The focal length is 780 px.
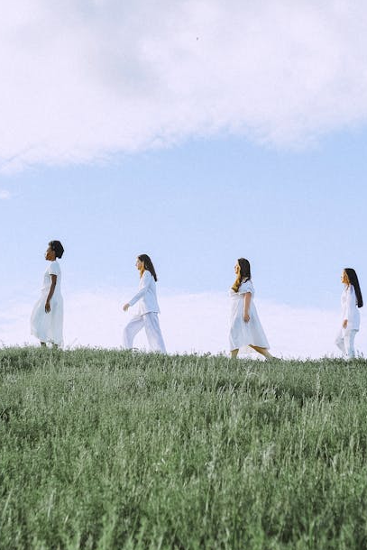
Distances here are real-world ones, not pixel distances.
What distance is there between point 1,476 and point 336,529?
8.10 ft

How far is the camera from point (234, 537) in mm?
3801

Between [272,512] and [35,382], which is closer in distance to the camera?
[272,512]

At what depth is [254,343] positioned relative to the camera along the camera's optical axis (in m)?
16.4

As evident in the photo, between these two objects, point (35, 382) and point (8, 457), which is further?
point (35, 382)

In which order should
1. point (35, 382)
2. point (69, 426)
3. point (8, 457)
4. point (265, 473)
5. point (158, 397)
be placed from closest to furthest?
point (265, 473)
point (8, 457)
point (69, 426)
point (158, 397)
point (35, 382)

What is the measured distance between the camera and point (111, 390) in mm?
8912

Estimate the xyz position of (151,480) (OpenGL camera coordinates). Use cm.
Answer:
(-17, -116, -461)

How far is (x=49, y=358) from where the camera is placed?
1326 centimetres

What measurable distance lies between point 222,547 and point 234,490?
0.38 metres

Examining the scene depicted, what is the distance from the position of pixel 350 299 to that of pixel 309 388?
906 centimetres

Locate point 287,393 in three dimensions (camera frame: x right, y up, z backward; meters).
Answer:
(1.07, -1.21, -8.07)

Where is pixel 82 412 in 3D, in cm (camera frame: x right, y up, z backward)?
(-92, -125, -733)

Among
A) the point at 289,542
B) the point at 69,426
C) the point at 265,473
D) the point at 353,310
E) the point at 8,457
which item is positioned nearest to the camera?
the point at 289,542

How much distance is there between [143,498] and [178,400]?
3.41 m

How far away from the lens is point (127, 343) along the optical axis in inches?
663

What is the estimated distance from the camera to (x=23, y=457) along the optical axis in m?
5.67

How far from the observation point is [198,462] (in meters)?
4.93

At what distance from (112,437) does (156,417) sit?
1.03 metres

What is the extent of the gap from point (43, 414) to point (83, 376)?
2.74m

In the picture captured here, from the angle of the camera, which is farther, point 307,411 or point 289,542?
point 307,411

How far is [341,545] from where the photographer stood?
3.57m

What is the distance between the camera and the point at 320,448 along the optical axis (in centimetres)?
562
